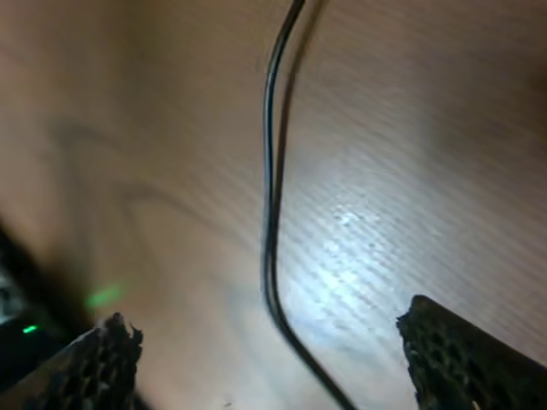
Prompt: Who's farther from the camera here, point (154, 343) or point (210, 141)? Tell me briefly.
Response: Point (154, 343) is further away.

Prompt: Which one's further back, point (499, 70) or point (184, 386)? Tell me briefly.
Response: That's point (184, 386).

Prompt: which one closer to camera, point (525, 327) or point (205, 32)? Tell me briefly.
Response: Point (525, 327) is closer to the camera.

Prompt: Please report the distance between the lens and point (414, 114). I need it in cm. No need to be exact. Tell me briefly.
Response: 16 centimeters or so.

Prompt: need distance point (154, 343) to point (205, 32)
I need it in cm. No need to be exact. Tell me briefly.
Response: It comes to 24 centimeters.

